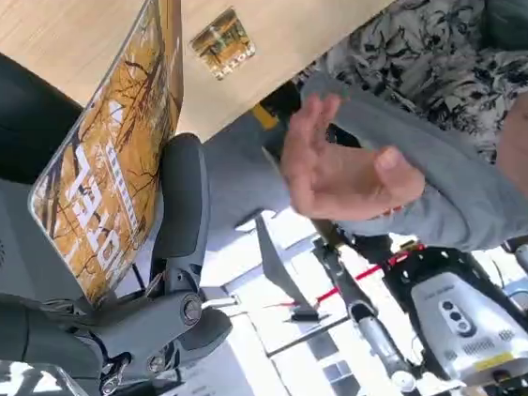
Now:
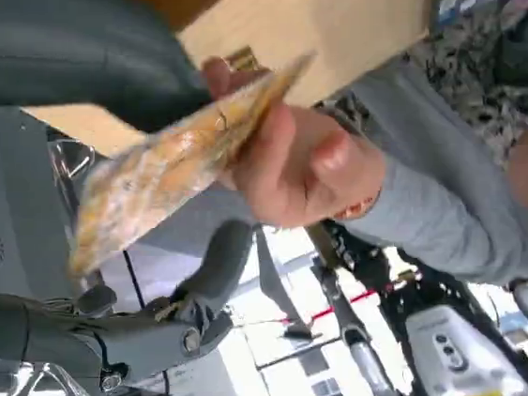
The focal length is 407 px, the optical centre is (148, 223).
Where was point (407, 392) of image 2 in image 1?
[418, 362]
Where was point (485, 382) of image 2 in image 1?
[494, 344]
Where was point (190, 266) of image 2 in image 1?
hidden
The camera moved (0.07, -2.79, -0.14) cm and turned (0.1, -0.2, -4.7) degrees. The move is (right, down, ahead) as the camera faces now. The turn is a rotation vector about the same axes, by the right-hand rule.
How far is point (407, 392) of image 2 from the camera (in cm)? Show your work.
Match in image 1: (418, 362)
Lens distortion: small
With the camera's turn undone = (418, 362) rotated by (-0.1, 0.2, 4.7) degrees = (408, 385)
Shift in y = 385 - 392 = -7 px, too small to triangulate
Depth: about 158.7 cm
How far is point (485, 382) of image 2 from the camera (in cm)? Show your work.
Match in image 1: (494, 344)
Lens distortion: too large to triangulate
Depth: about 136.0 cm
